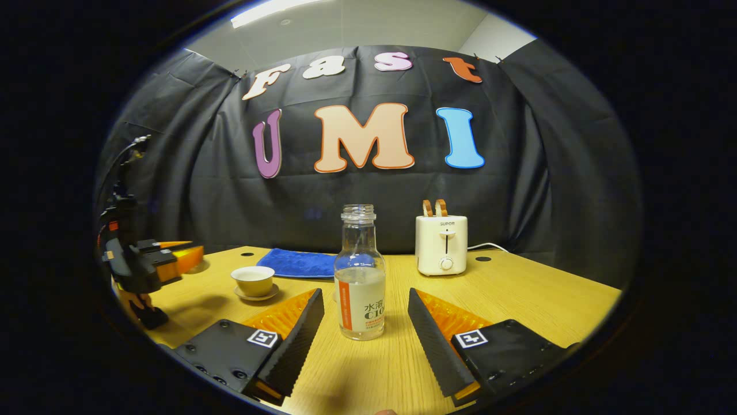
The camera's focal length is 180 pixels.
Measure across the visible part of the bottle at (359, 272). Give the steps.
Physical size: about 5.6 cm
Edges: (335, 273), (385, 271)
Apparent size = sqrt((385 - 335)^2 + (273 - 271)^2) = 50 px
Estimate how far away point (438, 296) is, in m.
0.30
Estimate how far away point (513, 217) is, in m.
0.55
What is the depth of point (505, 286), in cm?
27.6
